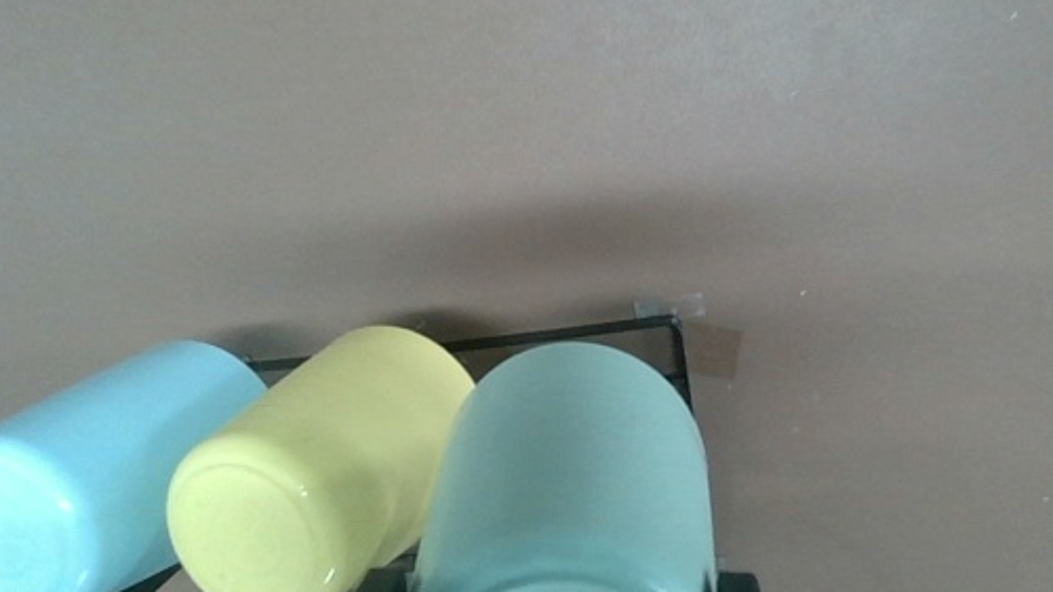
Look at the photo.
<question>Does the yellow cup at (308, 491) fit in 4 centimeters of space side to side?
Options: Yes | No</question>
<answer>No</answer>
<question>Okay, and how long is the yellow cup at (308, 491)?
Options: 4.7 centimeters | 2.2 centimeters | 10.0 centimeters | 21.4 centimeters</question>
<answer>10.0 centimeters</answer>
